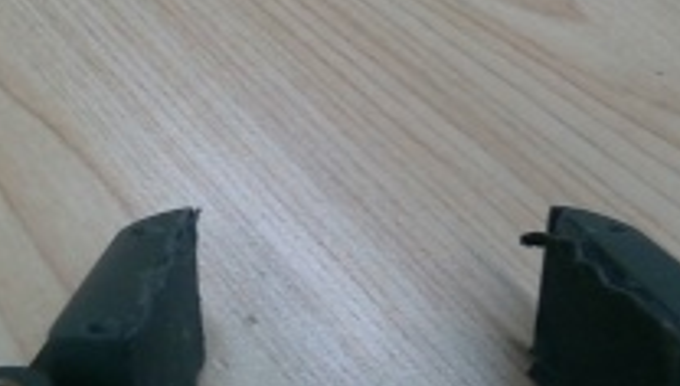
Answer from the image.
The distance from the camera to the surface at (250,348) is 4.2 inches.
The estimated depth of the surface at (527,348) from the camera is 4.3 inches.
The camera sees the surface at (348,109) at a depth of 5.3 inches.
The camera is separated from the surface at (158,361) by 2.8 inches.
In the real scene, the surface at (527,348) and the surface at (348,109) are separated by 2.1 inches, point to point.
